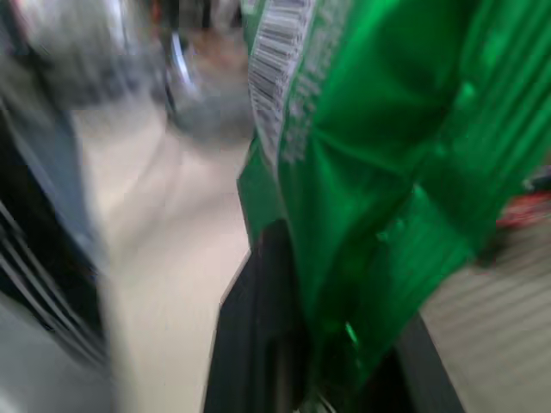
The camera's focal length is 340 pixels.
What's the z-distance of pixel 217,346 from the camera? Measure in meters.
0.062 m
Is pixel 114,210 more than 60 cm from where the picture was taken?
no
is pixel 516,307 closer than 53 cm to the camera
yes
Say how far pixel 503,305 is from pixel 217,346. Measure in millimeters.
325 mm
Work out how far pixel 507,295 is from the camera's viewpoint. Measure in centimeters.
30.4 cm
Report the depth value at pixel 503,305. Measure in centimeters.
29.8 cm
